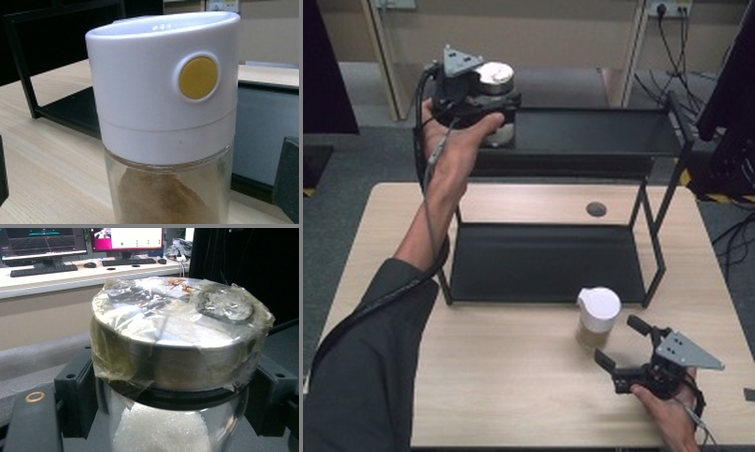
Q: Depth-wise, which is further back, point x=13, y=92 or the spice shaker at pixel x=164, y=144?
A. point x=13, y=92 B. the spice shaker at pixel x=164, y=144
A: A
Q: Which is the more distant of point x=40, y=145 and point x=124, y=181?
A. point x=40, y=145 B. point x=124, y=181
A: A
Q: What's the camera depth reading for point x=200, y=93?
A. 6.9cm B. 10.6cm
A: B
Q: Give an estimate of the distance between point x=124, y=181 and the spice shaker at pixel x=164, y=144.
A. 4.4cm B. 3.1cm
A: B
